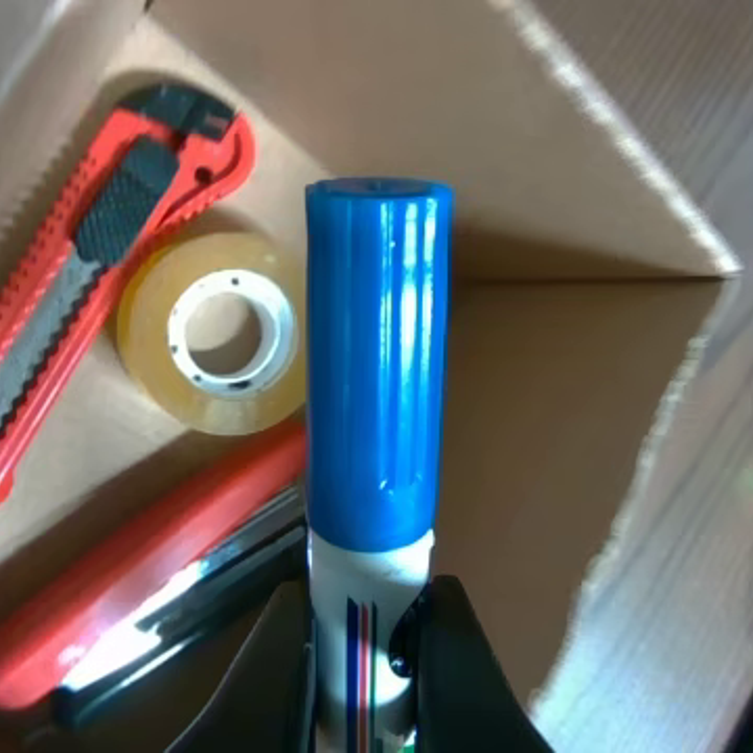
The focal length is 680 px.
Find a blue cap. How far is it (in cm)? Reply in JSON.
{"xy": [377, 218], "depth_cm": 6.4}
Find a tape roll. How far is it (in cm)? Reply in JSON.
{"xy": [229, 268], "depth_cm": 17.9}
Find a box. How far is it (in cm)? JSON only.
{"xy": [438, 90], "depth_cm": 14.3}
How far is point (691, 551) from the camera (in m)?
0.321
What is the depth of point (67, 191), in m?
0.169
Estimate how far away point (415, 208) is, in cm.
6.5
